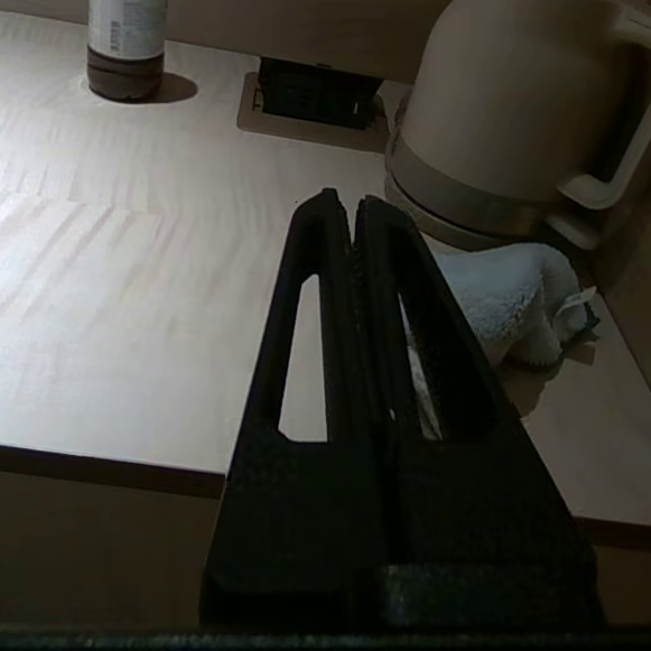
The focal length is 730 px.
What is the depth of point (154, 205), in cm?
49.8
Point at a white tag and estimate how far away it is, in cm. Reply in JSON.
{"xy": [124, 19], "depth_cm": 56.9}
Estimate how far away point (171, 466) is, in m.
0.328
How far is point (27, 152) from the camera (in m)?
0.521
